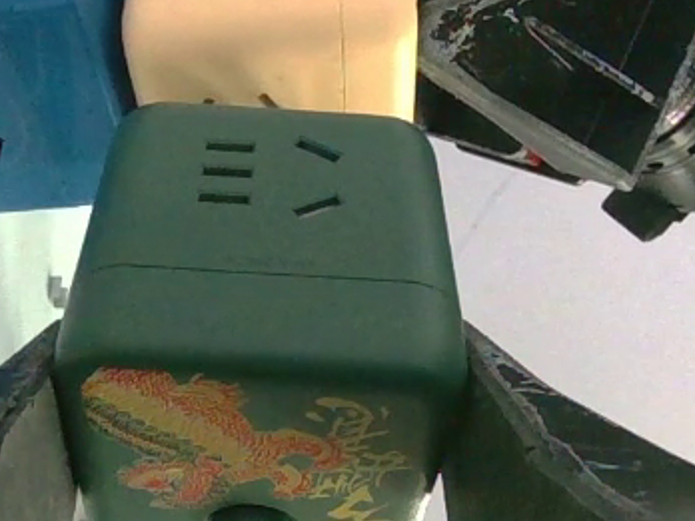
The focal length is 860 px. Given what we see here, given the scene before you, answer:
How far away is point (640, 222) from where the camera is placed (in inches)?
14.17

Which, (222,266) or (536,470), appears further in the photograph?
(222,266)

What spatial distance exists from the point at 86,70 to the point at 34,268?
279 mm

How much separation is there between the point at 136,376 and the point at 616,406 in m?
0.726

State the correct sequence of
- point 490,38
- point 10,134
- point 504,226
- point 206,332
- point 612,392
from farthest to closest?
point 612,392
point 504,226
point 490,38
point 10,134
point 206,332

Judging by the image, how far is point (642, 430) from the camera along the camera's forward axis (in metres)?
0.792

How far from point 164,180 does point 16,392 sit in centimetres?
4.3

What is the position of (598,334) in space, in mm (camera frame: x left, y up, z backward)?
(-211, -62, -751)

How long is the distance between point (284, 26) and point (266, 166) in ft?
0.128

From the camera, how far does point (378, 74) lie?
0.171 m

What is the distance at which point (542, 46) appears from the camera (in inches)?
8.56

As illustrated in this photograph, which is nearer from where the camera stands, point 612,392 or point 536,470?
point 536,470

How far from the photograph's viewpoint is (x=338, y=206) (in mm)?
134

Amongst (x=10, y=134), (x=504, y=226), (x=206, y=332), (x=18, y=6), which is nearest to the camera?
(x=206, y=332)

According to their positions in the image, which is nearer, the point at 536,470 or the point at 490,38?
the point at 536,470

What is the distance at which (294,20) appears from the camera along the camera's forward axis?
0.164m

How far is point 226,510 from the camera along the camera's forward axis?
0.432ft

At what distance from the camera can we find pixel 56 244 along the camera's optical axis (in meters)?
0.457

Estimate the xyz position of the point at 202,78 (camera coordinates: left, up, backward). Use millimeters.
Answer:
(29, 36, -168)

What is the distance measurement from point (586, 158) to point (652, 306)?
54.8 centimetres

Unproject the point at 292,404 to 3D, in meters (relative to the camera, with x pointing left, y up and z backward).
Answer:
(0.008, -0.019, -0.117)

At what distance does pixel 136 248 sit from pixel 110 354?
1.9 centimetres

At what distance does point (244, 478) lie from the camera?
0.416 ft
